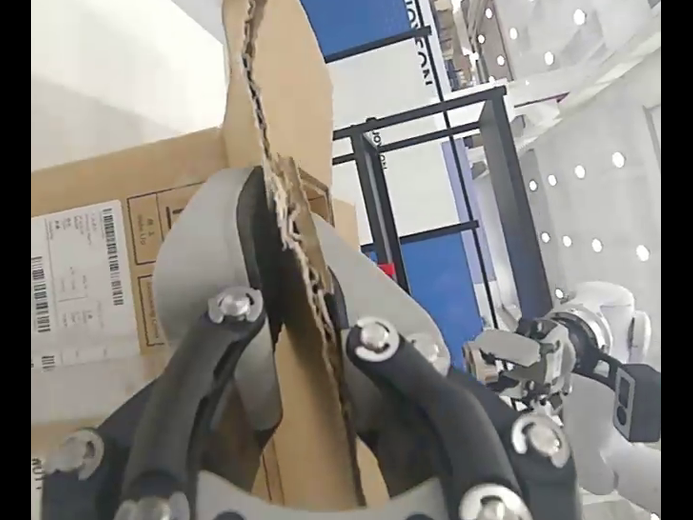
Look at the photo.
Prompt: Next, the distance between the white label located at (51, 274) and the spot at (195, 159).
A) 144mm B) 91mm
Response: B

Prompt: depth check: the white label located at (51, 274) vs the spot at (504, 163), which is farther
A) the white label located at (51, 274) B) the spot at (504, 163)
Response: B

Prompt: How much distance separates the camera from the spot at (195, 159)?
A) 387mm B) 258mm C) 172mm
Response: C

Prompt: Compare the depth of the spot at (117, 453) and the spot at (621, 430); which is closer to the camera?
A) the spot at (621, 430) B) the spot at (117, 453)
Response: B

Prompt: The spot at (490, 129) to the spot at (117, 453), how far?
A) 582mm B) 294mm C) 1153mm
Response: C

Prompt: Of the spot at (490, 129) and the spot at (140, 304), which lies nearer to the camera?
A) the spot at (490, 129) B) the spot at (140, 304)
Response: B

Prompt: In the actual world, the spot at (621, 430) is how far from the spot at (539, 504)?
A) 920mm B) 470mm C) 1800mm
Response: B

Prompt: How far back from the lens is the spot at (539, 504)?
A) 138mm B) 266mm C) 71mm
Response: C

